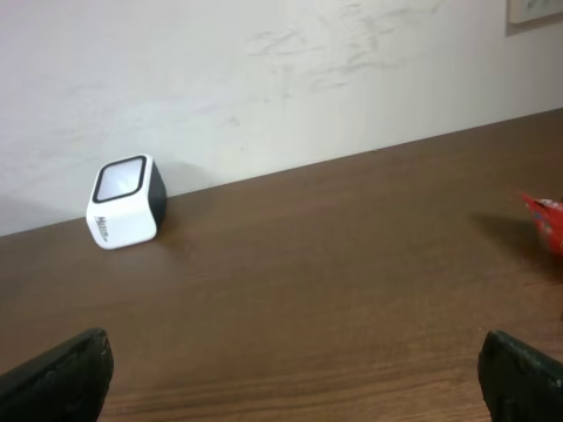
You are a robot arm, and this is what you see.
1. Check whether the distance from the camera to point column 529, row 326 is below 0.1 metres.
nope
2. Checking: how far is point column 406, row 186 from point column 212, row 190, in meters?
0.314 metres
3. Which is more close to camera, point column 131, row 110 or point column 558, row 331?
point column 558, row 331
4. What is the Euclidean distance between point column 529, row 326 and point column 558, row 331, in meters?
0.018 metres
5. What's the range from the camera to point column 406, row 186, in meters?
0.491 metres
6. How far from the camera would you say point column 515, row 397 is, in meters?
0.079 metres
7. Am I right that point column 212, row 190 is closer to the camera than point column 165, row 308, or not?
nope
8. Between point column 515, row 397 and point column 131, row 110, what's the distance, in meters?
0.615 metres
